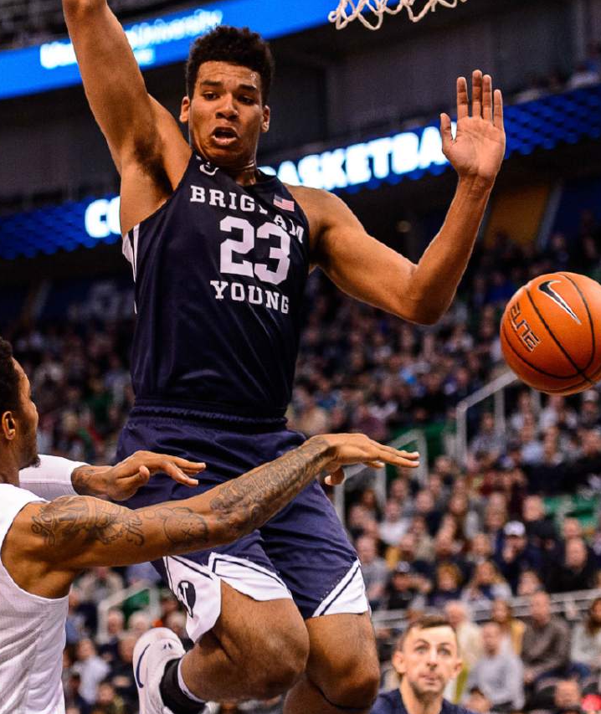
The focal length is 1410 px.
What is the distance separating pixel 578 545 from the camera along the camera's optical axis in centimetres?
1124

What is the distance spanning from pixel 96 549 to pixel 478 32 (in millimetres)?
21770

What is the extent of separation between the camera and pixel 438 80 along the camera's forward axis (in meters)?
24.6

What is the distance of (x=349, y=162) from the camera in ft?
71.4

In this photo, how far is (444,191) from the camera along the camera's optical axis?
23.4 metres

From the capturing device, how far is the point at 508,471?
13828 millimetres

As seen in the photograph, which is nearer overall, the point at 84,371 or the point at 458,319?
the point at 458,319

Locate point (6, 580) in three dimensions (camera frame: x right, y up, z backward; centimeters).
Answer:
(-76, -58, -364)

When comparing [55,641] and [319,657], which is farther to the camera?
[319,657]

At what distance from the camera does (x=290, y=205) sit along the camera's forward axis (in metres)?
4.96

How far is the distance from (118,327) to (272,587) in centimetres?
2049

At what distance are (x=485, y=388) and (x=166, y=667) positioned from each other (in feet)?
39.5

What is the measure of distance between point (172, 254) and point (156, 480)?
750mm

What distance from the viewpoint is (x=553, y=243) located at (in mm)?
19601

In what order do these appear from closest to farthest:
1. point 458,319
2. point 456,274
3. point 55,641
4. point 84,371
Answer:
1. point 55,641
2. point 456,274
3. point 458,319
4. point 84,371

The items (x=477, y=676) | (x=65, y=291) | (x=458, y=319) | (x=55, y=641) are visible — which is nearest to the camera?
(x=55, y=641)

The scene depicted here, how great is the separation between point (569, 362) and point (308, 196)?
3.71ft

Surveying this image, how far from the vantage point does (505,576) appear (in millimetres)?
11963

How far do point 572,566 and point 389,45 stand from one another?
15728 mm

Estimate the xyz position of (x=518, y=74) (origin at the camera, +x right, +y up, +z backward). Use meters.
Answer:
(3.64, 4.71, -23.66)

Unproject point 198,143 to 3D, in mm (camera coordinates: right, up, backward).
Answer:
(-355, 746, -4925)

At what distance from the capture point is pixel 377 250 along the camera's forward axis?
16.0 ft

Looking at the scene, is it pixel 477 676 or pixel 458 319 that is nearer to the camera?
pixel 477 676
